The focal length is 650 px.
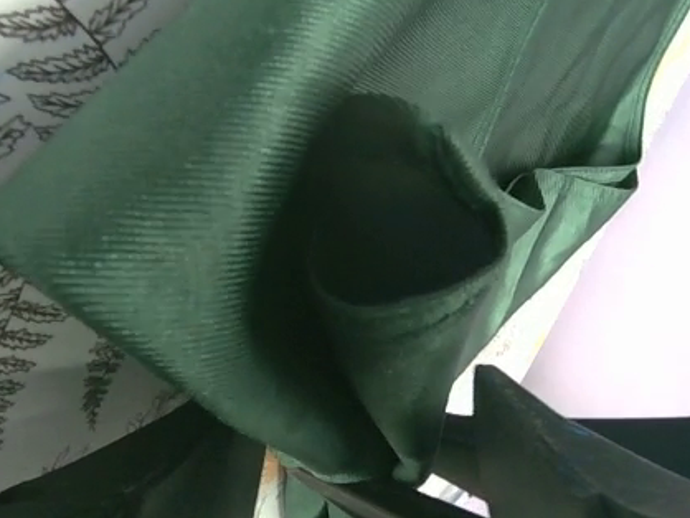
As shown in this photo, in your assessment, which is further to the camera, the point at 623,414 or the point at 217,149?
the point at 623,414

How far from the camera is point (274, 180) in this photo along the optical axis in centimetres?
7.6

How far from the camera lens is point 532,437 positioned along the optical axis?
0.314ft

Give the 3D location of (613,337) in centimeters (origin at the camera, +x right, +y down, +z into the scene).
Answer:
(23.2, 6.8, 54.5)

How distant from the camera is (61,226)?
0.063 meters

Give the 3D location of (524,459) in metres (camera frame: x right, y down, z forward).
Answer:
(0.028, 0.032, 0.099)

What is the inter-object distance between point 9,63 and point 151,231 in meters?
0.025

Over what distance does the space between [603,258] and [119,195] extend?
52.5 cm

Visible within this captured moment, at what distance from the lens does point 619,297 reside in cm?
53.2

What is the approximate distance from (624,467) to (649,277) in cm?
48.0

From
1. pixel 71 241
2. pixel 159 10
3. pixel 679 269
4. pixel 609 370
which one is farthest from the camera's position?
pixel 609 370

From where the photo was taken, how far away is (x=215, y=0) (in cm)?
7.5

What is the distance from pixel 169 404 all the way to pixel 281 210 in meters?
0.066

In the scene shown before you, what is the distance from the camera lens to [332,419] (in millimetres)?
115

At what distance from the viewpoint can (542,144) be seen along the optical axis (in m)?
0.227

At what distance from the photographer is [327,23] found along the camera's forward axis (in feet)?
0.251

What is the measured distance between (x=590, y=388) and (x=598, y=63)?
0.407 meters

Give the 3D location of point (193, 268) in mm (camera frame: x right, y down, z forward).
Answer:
(-16, 1, 71)

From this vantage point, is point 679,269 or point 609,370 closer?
point 679,269

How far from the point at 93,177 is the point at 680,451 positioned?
5.03 inches

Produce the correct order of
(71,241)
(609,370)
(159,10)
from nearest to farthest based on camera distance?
(71,241)
(159,10)
(609,370)

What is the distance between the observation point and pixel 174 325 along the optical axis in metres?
0.072
